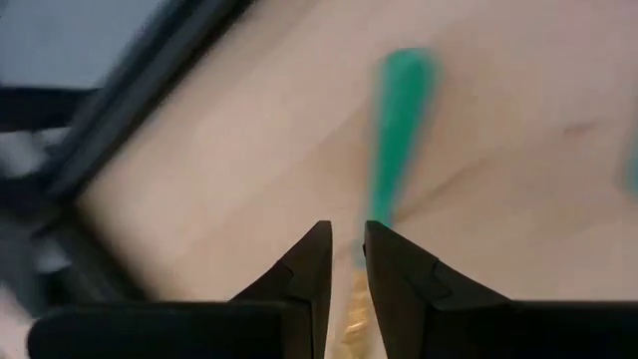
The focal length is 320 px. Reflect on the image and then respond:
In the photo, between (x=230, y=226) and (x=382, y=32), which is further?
(x=230, y=226)

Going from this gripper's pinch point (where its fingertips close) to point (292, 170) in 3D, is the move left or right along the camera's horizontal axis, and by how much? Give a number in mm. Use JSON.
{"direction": "left", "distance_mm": 24}

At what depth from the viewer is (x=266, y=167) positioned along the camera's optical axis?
0.504ft

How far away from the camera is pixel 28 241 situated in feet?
0.572

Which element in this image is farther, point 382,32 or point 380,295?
point 382,32

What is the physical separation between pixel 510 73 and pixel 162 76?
0.145m

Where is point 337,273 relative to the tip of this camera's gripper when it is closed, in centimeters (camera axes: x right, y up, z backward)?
(-0.2, -2.6, -4.9)

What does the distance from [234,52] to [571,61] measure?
0.431 ft

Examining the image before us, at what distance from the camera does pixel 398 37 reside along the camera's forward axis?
0.125m

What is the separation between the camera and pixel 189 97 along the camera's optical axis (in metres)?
0.154

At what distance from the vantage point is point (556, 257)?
131 millimetres

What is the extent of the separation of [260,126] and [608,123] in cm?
13.6

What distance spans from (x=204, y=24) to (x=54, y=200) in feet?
0.431

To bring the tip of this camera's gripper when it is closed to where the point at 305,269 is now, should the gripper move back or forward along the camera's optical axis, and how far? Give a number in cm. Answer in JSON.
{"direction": "back", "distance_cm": 3.8}

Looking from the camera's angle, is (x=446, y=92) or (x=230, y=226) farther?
(x=230, y=226)

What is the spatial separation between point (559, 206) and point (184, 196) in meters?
0.172

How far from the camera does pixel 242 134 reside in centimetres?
15.2

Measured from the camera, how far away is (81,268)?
17.9 cm

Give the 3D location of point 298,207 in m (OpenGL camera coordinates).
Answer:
(-0.011, -0.012, -0.155)

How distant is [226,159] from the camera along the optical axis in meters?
0.158

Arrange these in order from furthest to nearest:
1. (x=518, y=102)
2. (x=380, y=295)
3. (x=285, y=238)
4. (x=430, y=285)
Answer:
(x=285, y=238) > (x=518, y=102) > (x=380, y=295) > (x=430, y=285)

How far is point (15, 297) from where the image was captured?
188 millimetres

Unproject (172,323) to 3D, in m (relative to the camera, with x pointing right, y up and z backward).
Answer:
(-0.016, -0.015, -0.035)

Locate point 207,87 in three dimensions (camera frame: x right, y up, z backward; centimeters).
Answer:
(-5.3, 4.5, -15.0)

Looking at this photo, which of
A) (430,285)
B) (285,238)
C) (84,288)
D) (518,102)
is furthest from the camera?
(84,288)

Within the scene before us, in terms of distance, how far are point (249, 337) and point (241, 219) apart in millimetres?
133

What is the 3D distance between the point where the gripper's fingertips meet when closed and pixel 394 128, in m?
0.051
